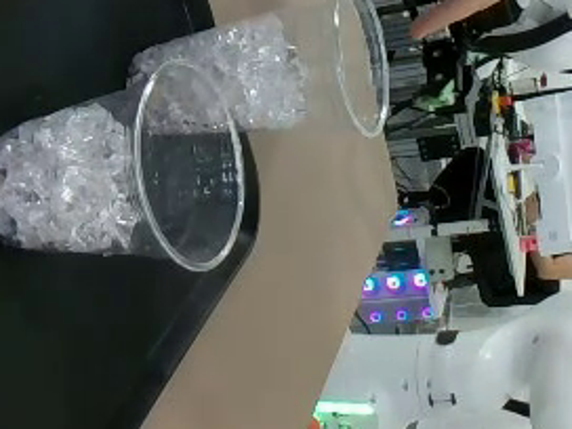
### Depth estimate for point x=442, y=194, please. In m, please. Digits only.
3.072

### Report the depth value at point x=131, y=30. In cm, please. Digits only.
47.6

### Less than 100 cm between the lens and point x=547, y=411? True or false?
true

